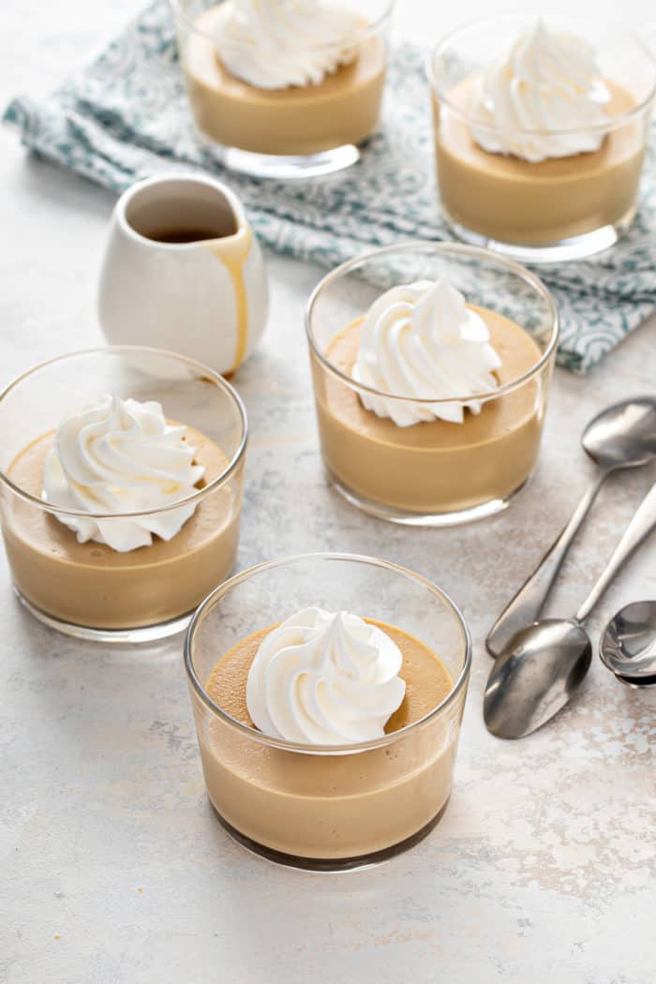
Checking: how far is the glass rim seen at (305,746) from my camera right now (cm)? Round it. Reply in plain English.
From the viewpoint of this photo, the glass rim seen at (305,746) is 61 cm away.
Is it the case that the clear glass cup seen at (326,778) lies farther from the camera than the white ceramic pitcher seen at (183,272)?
No
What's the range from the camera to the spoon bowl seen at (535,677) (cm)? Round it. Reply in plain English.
Seen from the camera, the spoon bowl seen at (535,677) lies at a depth of 69 cm.
